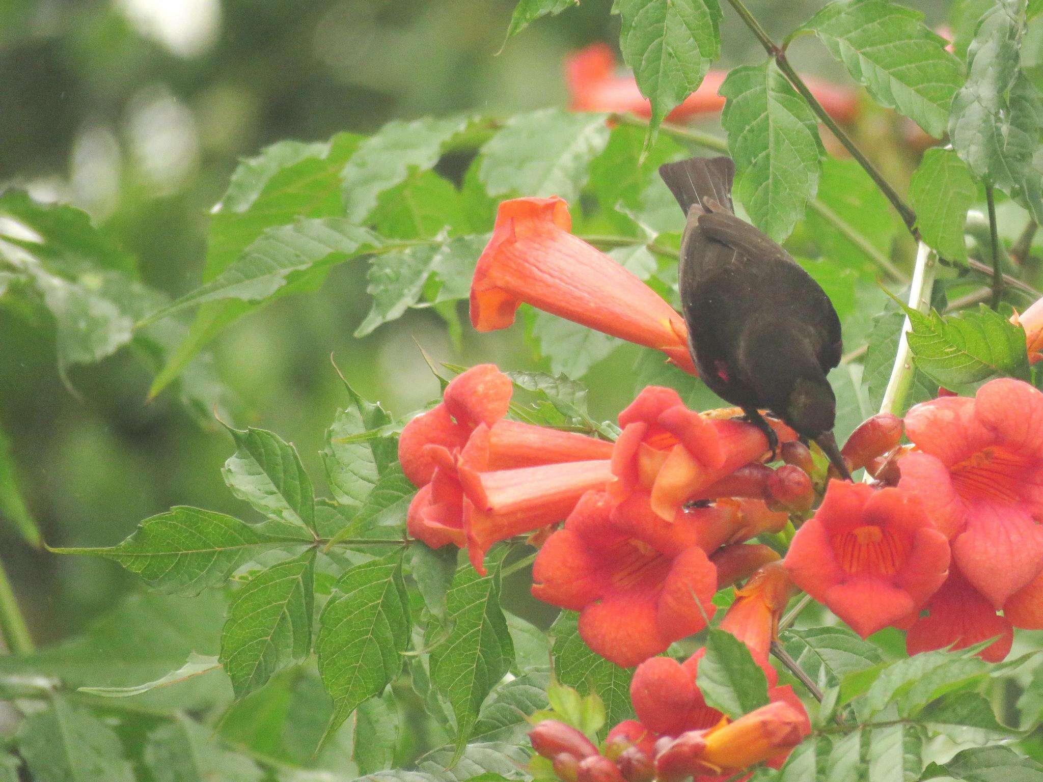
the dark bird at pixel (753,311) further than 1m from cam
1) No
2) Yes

1)

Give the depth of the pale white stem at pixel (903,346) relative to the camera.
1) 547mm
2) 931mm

1)

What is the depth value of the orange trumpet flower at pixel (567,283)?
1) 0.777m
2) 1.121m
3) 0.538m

3)

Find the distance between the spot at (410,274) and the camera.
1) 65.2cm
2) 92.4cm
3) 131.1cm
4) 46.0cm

1)

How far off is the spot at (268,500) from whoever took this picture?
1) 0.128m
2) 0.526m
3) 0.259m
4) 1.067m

2)

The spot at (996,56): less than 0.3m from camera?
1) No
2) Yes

1)

